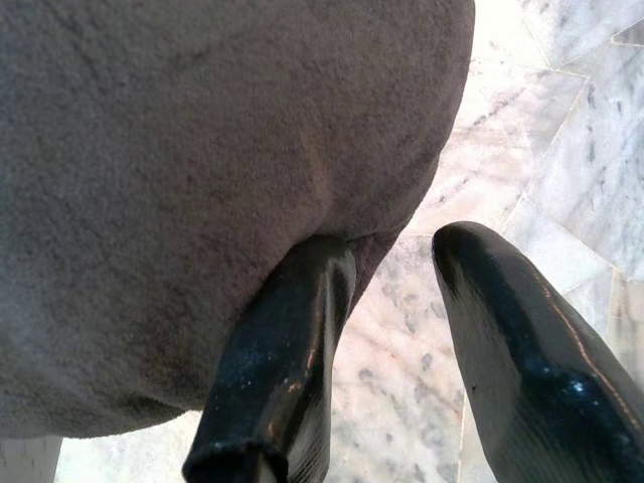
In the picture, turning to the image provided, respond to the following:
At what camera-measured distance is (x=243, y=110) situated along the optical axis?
0.062 meters

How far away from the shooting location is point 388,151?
3.47 inches

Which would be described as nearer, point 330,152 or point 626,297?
point 330,152

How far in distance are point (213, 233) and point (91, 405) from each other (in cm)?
4.0

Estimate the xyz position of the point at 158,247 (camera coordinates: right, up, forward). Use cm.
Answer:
(-2.4, -0.2, 6.0)

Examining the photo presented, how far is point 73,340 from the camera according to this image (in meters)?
0.062

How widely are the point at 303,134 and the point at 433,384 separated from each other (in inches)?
28.06

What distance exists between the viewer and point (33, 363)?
6.5cm

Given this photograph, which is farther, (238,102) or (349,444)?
(349,444)

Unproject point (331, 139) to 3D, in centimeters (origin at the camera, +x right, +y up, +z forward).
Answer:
(0.2, 1.7, 7.5)

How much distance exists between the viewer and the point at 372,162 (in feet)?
0.285

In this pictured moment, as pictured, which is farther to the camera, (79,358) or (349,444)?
(349,444)

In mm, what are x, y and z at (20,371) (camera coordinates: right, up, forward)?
(-50, -23, 67)

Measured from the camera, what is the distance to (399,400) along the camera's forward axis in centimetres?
68.1

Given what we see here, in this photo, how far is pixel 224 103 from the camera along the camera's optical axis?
61 millimetres

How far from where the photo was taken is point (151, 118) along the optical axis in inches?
2.27

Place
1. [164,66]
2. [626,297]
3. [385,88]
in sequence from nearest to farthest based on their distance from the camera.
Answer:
[164,66] → [385,88] → [626,297]

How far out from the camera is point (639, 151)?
0.790 meters

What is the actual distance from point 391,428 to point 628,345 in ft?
1.783

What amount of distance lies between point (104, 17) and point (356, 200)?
0.056 meters

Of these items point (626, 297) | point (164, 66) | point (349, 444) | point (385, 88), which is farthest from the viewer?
point (626, 297)

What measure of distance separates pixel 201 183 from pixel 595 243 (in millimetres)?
906
